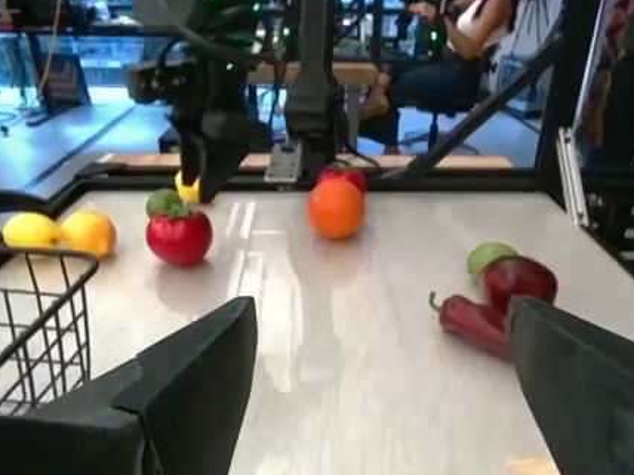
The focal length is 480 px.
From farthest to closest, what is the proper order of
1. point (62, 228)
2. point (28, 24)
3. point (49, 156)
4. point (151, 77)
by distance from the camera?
1. point (28, 24)
2. point (49, 156)
3. point (62, 228)
4. point (151, 77)

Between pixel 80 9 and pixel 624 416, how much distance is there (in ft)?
14.003

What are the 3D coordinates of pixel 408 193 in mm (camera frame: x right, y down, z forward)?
(143, -70, 748)

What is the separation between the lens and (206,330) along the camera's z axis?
0.284ft

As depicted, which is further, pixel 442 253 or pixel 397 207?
pixel 397 207

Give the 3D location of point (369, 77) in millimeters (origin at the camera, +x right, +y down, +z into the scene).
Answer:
(224, -681, 2032)

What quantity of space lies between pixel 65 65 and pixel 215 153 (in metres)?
4.108

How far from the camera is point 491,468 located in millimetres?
323

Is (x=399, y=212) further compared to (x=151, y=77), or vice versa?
(x=399, y=212)

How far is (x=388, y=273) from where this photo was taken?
54.2 cm

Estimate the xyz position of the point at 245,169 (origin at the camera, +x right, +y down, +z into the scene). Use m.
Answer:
(-0.119, -0.113, 0.806)

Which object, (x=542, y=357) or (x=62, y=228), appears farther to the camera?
(x=62, y=228)

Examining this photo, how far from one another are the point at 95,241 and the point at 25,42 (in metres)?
4.094

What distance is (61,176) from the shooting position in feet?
9.621

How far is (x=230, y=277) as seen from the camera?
0.536 m

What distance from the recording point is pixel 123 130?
3.724 metres

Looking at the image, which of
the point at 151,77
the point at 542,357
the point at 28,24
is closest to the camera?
the point at 542,357

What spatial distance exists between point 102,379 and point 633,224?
2.969 feet

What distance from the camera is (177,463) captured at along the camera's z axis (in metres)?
0.068

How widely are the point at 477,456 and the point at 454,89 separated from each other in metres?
2.331

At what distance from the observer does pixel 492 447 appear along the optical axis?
0.337m

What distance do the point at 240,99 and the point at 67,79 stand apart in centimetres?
415.3

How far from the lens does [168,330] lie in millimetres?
455
